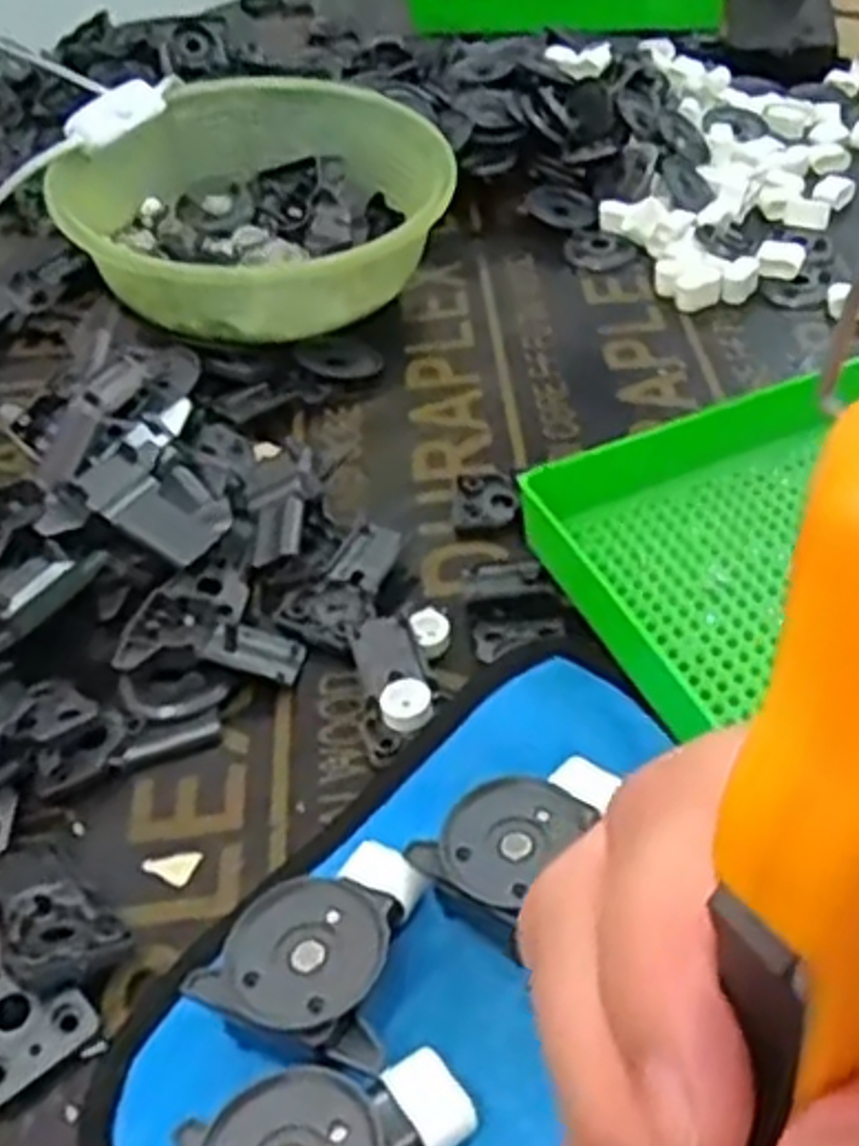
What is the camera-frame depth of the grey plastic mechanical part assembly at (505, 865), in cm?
37.5
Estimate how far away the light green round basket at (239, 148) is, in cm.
63.8
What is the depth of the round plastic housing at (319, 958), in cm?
34.8
